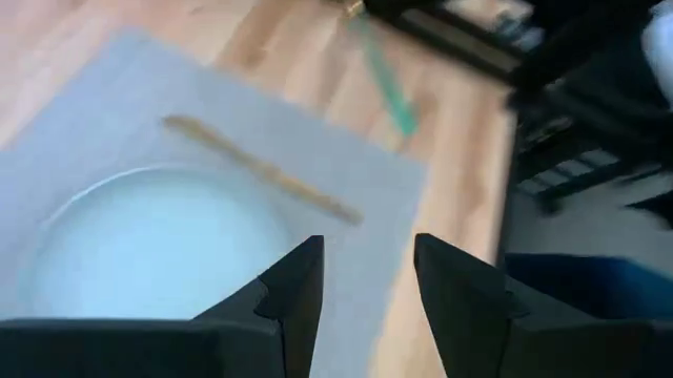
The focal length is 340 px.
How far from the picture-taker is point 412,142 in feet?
1.312

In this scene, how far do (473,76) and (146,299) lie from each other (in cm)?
46.2

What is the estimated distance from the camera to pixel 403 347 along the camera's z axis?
0.319 metres

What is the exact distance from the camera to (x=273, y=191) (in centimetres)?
33.3

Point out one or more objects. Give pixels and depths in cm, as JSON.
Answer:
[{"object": "plate", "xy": [147, 252], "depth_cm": 28.0}, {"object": "green handle", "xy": [384, 78], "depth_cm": 42.0}]

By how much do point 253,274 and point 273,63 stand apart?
0.767 ft

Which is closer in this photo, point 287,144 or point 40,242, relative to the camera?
point 40,242

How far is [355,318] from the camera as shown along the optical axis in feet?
1.034

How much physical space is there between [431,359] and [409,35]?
0.393 metres

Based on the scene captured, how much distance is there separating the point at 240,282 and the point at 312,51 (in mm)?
275

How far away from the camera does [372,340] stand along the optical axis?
0.313 m

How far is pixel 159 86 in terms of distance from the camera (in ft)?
1.106

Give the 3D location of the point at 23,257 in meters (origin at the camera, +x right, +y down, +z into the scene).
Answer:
(-0.245, 0.051, 0.262)

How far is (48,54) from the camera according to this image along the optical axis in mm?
318

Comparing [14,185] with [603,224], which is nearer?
[14,185]

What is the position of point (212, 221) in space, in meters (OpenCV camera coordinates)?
(-0.112, 0.025, 0.301)

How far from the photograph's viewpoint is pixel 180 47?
0.358m
